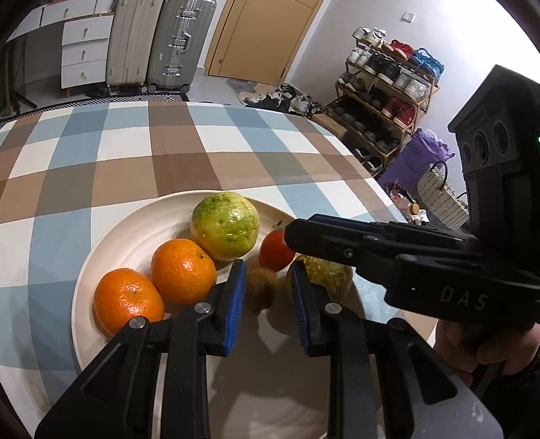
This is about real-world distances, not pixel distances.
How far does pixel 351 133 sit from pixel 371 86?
1.414ft

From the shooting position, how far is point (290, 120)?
40.1 cm

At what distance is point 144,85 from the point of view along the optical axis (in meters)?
1.13

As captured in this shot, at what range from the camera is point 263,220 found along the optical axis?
7.10 inches

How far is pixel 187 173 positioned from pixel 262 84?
246.6 cm

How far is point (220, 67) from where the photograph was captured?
5.857ft

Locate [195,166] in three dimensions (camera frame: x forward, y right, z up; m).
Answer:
(0.219, -0.080, 0.056)

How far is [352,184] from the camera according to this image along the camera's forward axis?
0.33 meters

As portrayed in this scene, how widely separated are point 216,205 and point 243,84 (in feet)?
7.52

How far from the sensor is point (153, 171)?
0.19 metres

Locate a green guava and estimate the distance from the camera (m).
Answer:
(224, 225), 0.129 m

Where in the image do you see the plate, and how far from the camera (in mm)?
(109, 243), 111 mm

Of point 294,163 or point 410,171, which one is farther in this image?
point 410,171

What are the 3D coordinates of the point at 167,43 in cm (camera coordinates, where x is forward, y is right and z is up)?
(94.8, -66.9, 112.7)

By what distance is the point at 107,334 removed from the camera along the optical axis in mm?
88

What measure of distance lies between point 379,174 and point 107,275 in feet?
5.41

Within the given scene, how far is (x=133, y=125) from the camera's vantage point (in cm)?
22.2

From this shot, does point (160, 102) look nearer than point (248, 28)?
Yes

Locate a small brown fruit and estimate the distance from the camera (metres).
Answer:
[260,289], 0.130 metres

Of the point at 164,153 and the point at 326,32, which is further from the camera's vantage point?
the point at 326,32
